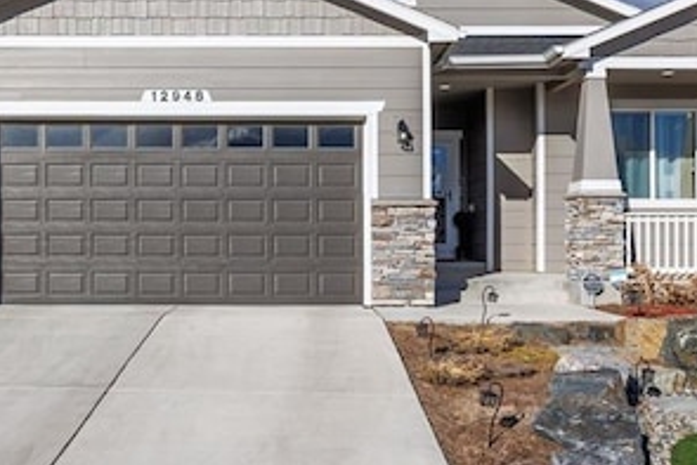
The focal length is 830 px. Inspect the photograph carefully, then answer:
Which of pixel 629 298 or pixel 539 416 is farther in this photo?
pixel 629 298

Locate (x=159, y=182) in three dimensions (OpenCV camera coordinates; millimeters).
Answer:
(-2473, -653, 10737)

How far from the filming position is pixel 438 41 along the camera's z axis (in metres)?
10.8

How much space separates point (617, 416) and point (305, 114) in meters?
5.82

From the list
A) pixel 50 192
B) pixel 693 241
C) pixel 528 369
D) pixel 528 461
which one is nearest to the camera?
pixel 528 461

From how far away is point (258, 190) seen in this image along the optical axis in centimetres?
1084

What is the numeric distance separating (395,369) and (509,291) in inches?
186

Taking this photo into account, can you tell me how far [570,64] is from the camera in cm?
1224

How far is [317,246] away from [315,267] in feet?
0.91

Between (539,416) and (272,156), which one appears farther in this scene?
(272,156)

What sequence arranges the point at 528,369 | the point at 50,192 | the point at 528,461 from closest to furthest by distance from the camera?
the point at 528,461
the point at 528,369
the point at 50,192

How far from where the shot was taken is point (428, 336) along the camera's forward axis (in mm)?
9312

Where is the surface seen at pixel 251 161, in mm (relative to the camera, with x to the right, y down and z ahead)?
(-1274, -937, 10819)

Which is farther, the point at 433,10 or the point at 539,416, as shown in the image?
the point at 433,10

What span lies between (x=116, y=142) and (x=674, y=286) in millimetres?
7689

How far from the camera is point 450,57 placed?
12.1 meters

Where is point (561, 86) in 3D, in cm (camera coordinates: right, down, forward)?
(335, -233, 1319)

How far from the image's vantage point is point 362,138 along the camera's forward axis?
10937 mm

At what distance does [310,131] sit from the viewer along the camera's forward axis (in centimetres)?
1093

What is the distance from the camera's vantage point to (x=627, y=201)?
44.7ft

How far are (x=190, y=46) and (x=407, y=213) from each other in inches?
142

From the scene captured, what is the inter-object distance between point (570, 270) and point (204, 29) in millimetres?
6139

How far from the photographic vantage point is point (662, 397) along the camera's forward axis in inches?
313
